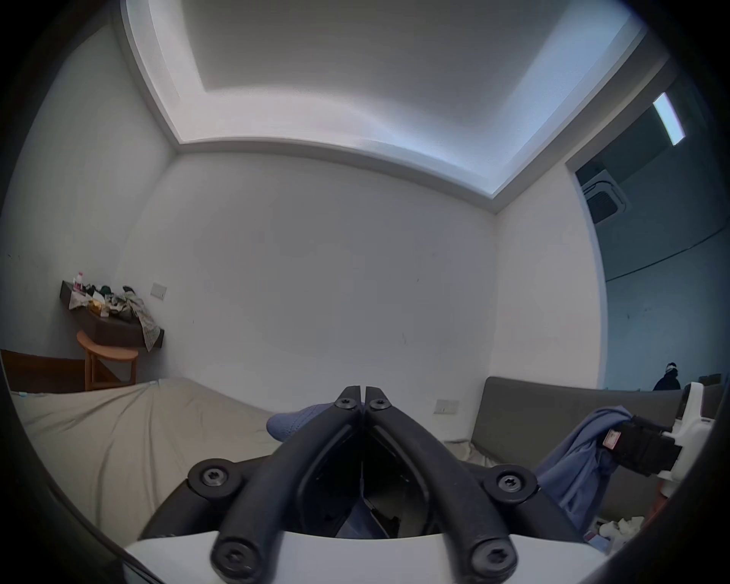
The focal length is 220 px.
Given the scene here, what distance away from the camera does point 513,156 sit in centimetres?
129.7

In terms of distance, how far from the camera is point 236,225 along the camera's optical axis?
1331mm

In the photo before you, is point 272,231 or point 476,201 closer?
point 272,231

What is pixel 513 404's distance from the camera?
93.2cm

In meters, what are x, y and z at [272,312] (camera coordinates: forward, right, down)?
(1.244, -0.565, 0.117)

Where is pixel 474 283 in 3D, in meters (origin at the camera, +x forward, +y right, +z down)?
(1.462, 0.802, -0.072)

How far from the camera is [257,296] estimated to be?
125.0 cm

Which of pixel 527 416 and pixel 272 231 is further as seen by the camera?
pixel 272 231

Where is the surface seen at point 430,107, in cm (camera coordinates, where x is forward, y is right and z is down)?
(116.4, 48.1, -137.8)

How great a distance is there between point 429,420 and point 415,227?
1340 mm

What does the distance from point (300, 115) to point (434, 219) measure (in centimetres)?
148.4

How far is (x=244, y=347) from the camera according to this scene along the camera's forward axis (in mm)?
1174

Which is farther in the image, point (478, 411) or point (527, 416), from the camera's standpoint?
point (478, 411)

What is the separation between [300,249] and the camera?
1353mm

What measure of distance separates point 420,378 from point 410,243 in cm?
90.6

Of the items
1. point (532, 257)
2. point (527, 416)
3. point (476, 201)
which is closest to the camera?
point (527, 416)

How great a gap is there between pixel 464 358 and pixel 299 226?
1443 millimetres

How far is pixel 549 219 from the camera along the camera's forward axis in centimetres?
99.8

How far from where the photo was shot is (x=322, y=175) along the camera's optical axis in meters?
1.509

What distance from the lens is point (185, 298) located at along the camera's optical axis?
1172 millimetres

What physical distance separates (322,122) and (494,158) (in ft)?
5.023

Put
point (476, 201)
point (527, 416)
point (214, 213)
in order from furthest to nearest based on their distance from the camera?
point (476, 201) → point (214, 213) → point (527, 416)

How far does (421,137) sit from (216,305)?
6.625ft
